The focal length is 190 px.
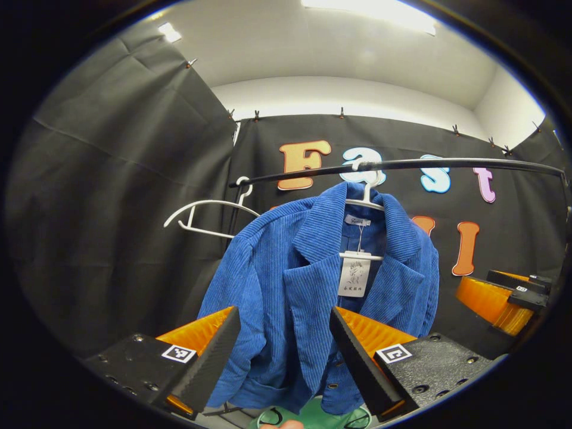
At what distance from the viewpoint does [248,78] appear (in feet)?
4.842

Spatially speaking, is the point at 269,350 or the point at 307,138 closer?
the point at 269,350

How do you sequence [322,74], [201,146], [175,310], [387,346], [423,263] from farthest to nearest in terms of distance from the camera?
[322,74] > [201,146] > [175,310] > [423,263] > [387,346]

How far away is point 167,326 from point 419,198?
3.990ft

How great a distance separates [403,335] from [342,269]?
0.201 m

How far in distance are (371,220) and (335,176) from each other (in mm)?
574

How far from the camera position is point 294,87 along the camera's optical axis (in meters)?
1.433

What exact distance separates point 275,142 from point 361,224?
796mm

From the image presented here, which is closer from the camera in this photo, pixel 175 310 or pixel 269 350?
pixel 269 350

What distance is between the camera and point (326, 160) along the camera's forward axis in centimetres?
83.6

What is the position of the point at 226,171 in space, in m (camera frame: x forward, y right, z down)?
(0.949, -0.313, -0.256)

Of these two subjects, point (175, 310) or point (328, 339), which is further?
point (175, 310)

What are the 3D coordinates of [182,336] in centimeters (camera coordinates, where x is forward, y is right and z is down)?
(8.0, -6.4, 8.5)

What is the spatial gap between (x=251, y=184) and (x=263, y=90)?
160.4cm

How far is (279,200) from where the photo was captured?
0.859 m

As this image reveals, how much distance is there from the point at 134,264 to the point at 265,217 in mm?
507

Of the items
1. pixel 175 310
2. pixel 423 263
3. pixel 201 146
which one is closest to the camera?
pixel 423 263

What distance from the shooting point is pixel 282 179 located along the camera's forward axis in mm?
415

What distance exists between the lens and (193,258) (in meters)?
0.741

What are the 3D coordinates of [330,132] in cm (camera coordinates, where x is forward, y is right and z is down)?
(86.7, 22.4, -47.3)

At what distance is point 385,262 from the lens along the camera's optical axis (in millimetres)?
253

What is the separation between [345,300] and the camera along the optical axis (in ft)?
0.898

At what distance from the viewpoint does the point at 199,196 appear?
2.564 feet
